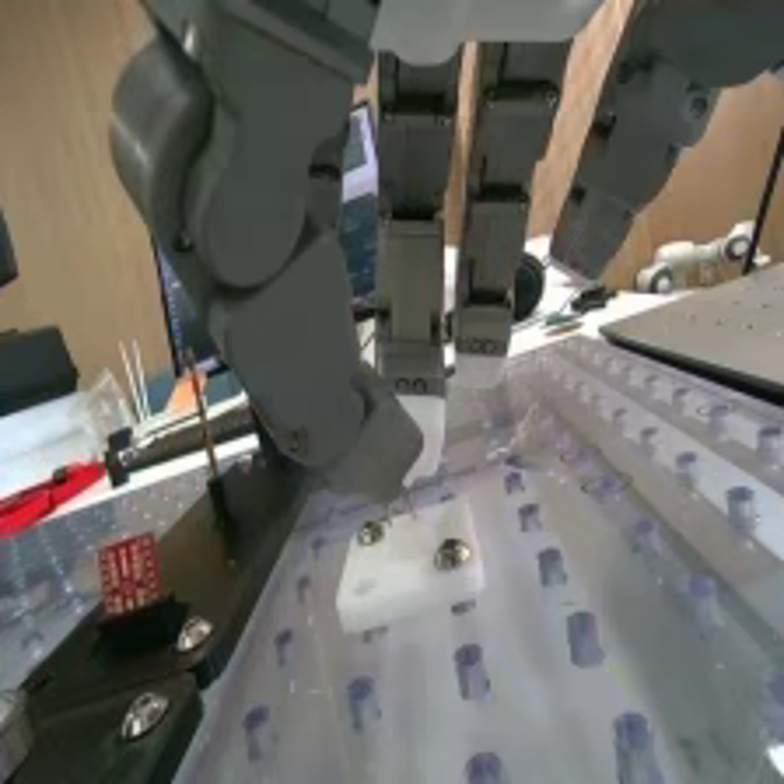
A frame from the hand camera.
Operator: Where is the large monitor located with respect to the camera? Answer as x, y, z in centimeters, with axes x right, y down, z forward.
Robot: (-7.0, -33.8, 95.6)
